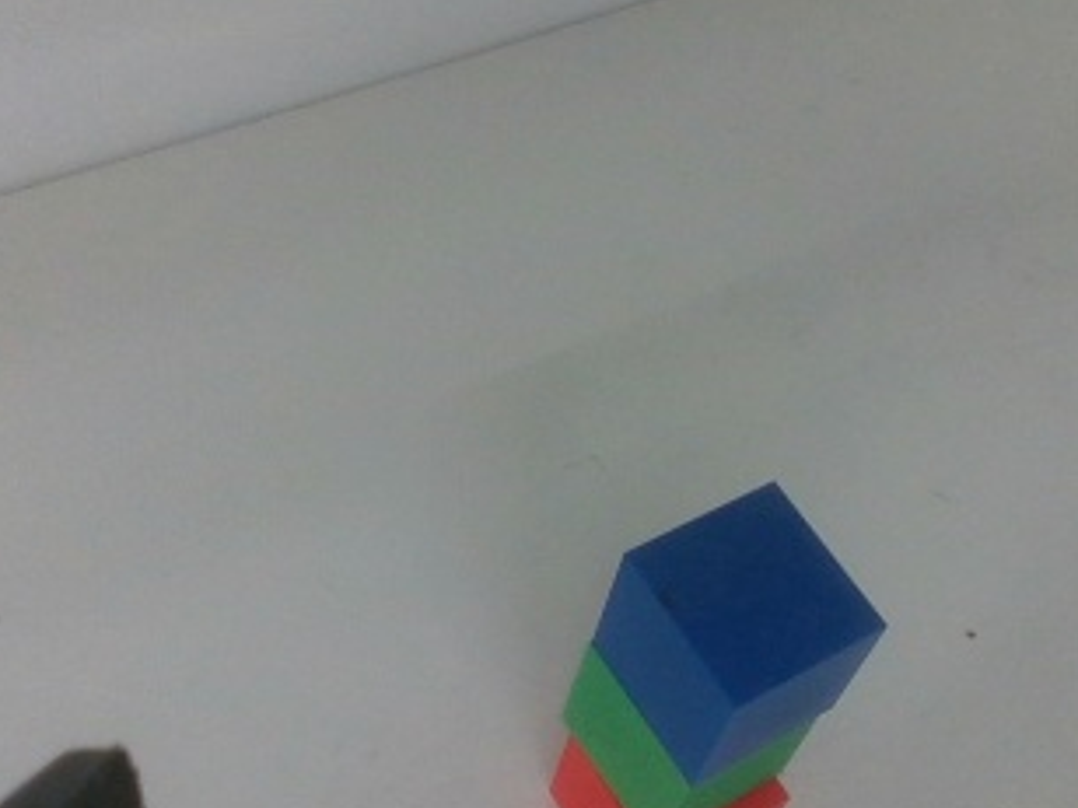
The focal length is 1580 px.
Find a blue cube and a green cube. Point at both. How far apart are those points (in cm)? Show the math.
Blue cube: at (743, 627), depth ≈ 39.9 cm
Green cube: at (666, 802), depth ≈ 43.7 cm
Difference across the image ≈ 5.5 cm
Depth difference = 43.7 - 39.9 = 3.8 cm
Distance = sqrt(difference across the image^2 + depth difference^2) = sqrt(5.5^2 + 3.8^2) = 6.7 cm
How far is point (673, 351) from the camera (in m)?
0.658
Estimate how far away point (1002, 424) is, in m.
0.653
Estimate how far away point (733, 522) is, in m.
0.414
